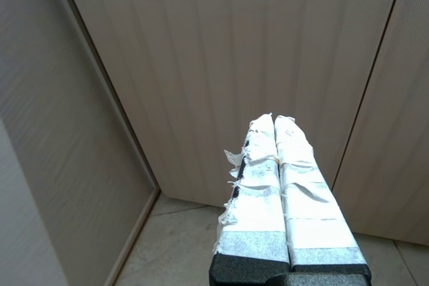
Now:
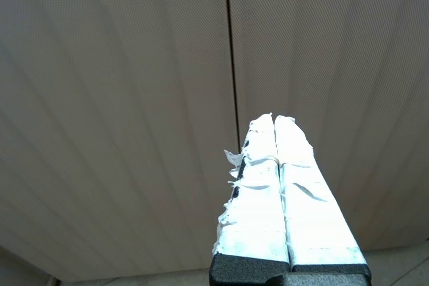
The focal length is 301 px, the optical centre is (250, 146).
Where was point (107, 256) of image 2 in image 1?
[208, 180]
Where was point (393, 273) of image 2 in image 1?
out of view
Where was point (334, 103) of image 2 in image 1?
out of view
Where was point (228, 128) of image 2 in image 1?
[360, 77]
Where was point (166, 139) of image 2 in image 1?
[305, 77]
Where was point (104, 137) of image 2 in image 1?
[260, 65]
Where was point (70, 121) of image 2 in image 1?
[241, 46]
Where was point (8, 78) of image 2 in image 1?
[217, 1]
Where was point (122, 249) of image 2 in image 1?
[222, 177]
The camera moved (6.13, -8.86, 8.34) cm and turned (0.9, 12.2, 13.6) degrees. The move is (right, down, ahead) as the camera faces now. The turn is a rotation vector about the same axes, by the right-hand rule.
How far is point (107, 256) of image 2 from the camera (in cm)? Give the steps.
Same point in image 1: (208, 180)
Lens distortion: small
Corrected for the turn = (208, 180) rotated by (-0.9, -12.2, -13.6) degrees = (151, 204)
Shift in y = 204 - 256 = -52 px
Pixels from centre = 204 - 146 = 58 px
Depth = (focal length · move down - pixels from centre · move ahead) / shift = (301 · (-8.86) - 58 · 8.34) / (-52) = (-2666.86 - 483.72) / (-52) = -3150.58 / (-52) = 60.6 cm
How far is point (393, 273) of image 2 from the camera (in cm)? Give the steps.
Same point in image 1: out of view, so can't triangulate
Depth by eye ≈ 73.1 cm
